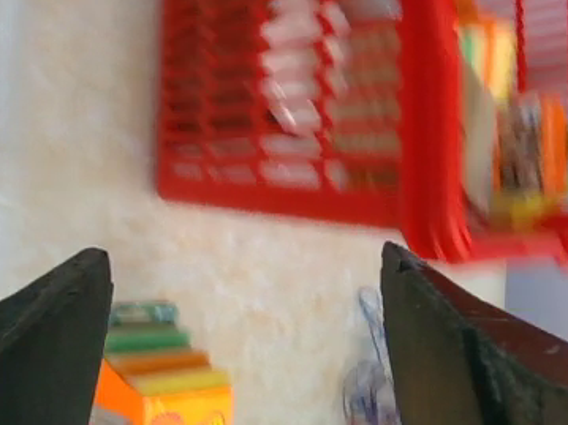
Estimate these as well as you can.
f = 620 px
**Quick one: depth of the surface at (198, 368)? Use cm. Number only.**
40.8

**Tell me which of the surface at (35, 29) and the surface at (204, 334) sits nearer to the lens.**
surface at (35, 29)

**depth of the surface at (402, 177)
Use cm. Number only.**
27.8

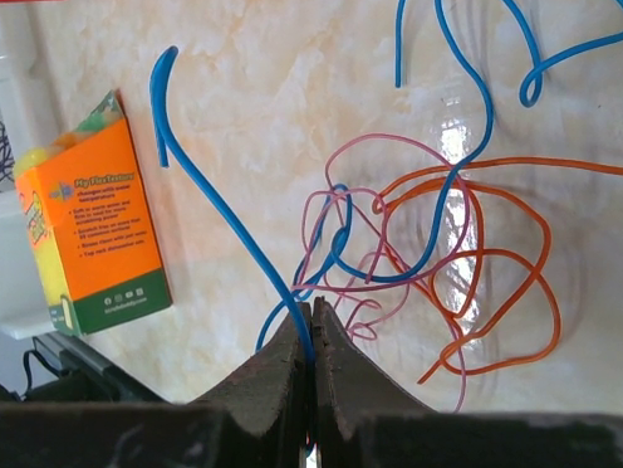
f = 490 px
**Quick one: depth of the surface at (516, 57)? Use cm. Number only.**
14.2

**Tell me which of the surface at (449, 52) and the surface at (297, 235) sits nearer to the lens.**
surface at (449, 52)

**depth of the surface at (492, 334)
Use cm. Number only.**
16.8

